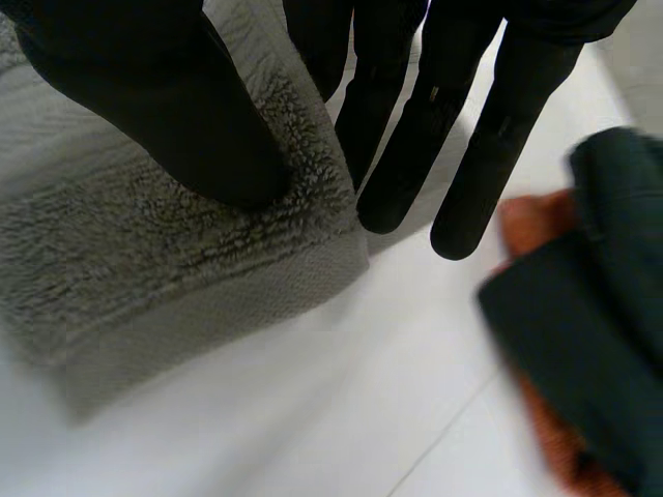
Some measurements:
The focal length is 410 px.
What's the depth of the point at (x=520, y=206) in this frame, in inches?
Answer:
11 in
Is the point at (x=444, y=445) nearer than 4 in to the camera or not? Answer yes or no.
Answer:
no
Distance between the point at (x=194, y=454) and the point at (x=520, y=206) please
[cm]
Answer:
24 cm
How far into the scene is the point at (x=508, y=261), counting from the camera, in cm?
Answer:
28 cm
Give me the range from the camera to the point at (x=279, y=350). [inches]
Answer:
7 in
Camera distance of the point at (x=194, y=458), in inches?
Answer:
6 in
